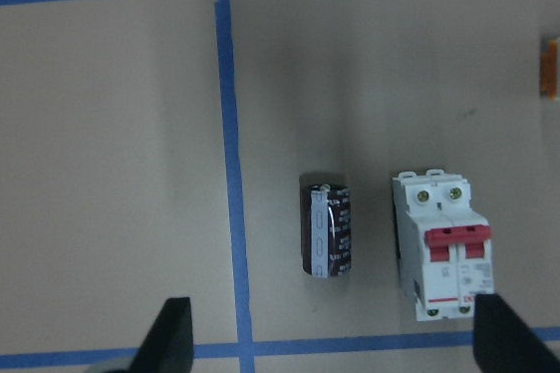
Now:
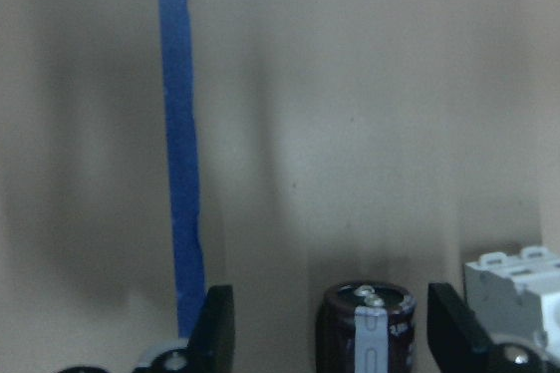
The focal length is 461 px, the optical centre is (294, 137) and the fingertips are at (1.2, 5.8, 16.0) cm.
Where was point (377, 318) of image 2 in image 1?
[321, 195]
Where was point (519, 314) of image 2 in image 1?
[402, 198]
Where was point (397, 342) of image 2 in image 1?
[333, 209]
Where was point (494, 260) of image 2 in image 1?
[407, 176]
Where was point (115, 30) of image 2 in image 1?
[194, 48]
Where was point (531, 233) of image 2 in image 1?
[439, 163]
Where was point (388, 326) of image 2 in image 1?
[327, 199]
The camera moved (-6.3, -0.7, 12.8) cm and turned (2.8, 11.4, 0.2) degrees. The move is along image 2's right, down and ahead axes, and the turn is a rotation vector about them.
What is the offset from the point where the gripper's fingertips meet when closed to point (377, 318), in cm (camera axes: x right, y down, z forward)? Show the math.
Match in image 1: (321, 195)
Lens distortion: small
Corrected for the turn = (321, 195) rotated by (-2.8, -11.4, -0.2) degrees = (229, 219)
Shift in x = 229 - 377 = -148 px
Pixels from centre = 229 - 294 = -65 px
Depth = (focal length * move right - pixels from centre * move ahead) / shift = (461 * (-6.3) - (-65) * 12.8) / (-148) = (-2904.3 - (-832)) / (-148) = -2072.3 / (-148) = 14.0 cm
Right of the camera = (x - centre x) * depth / focal length = (377 - 294) * 14.0 / 461 = 2.5 cm
Down from the camera = (y - centre y) * depth / focal length = (318 - 137) * 14.0 / 461 = 5.5 cm
From the fingertips = (right, down, depth) - fingertips = (2.5, 5.5, 14.0) - (1.2, 5.8, 16.0) = (1.3, -0.3, -2.0) cm
Between the fingers? yes
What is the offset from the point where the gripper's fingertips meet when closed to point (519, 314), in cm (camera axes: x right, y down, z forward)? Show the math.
Match in image 1: (402, 198)
Lens distortion: small
Corrected for the turn = (402, 198) rotated by (-2.8, -11.4, -0.2) degrees = (309, 219)
Shift in x = 309 - 519 = -210 px
Pixels from centre = 309 - 294 = 15 px
Depth = (focal length * move right - pixels from centre * move ahead) / shift = (461 * (-6.3) - 15 * 12.8) / (-210) = (-2904.3 - 192) / (-210) = -3096.3 / (-210) = 14.7 cm
Right of the camera = (x - centre x) * depth / focal length = (519 - 294) * 14.7 / 461 = 7.2 cm
Down from the camera = (y - centre y) * depth / focal length = (314 - 137) * 14.7 / 461 = 5.6 cm
From the fingertips = (right, down, depth) - fingertips = (7.2, 5.6, 14.7) - (1.2, 5.8, 16.0) = (6.0, -0.2, -1.3) cm
Between the fingers? no
